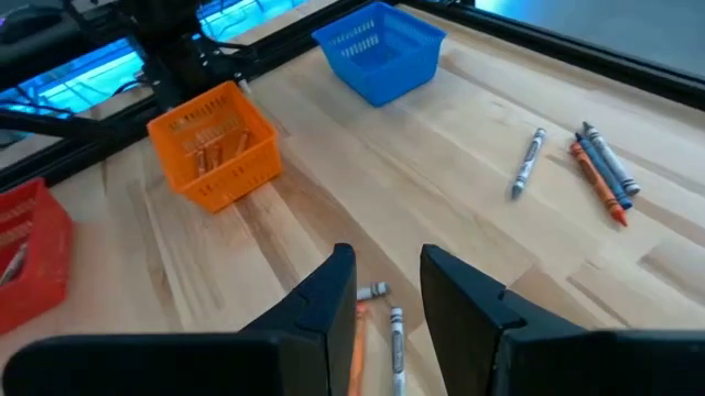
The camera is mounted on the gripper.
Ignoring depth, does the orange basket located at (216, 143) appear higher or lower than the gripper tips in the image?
higher
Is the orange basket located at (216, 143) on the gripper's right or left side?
left
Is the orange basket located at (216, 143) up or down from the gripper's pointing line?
down
